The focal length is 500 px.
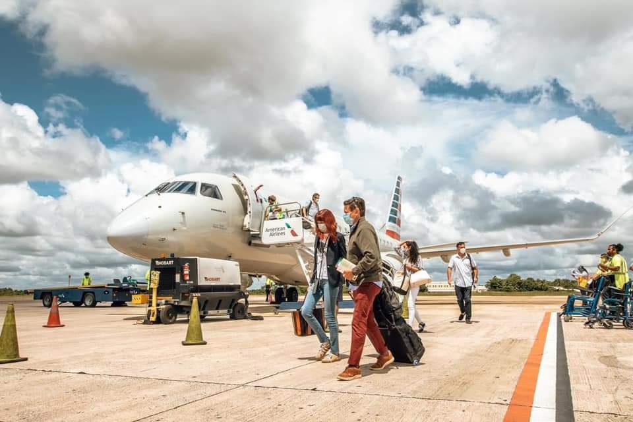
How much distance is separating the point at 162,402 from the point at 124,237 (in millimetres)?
9119

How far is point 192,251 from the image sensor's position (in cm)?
1390

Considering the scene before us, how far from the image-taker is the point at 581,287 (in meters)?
12.3

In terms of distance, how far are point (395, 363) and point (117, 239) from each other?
8.81 meters

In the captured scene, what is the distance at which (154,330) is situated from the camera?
32.6 feet

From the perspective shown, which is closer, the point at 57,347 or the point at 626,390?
the point at 626,390

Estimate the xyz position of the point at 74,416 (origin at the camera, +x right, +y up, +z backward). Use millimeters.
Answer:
(-1721, -1463, -3561)

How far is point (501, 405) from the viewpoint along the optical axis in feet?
12.3

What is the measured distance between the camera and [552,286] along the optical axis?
74750 millimetres

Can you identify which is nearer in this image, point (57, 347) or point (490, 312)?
point (57, 347)

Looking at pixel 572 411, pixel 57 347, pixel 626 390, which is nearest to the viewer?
pixel 572 411

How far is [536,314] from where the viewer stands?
14.3m

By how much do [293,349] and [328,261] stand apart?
5.88 ft

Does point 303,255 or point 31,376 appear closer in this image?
point 31,376

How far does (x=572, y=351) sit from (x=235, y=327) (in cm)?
644

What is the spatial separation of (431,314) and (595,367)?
10246mm

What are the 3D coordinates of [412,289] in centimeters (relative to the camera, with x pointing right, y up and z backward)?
(169, -138, -880)

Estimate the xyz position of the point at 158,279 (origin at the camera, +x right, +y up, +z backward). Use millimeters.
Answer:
(-3633, -1585, -11500)

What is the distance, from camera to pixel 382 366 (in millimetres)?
5332

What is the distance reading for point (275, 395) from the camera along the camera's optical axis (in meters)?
4.06

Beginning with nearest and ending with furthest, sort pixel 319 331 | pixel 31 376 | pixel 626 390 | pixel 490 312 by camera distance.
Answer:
pixel 626 390 → pixel 31 376 → pixel 319 331 → pixel 490 312

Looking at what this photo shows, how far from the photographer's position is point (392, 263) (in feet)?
66.3

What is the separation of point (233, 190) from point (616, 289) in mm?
10492
